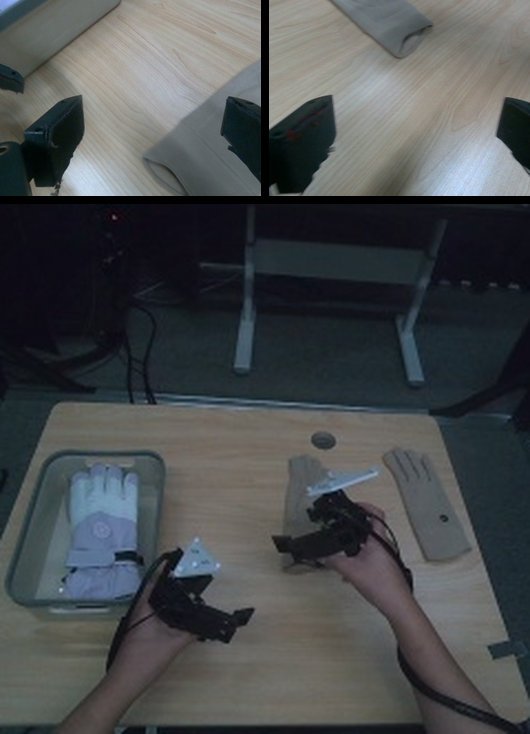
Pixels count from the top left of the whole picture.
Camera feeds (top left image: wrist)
Input: What's the z-distance of the cuff at column 207, row 147 from the camera (cm)? A rough figure will do. Tell me briefly.
Output: About 17 centimeters from the camera.
Input: Please compute the straight-line distance between the spot at pixel column 52, row 12 and the cuff at column 207, row 147. [cm] A rough figure will do. Tell me briefly.
Output: They're about 24 centimeters apart.
Input: what is distance of the spot at pixel column 200, row 34 to the camera
[cm] A rough figure will do. Tell me briefly.
Output: 24 centimeters, roughly.
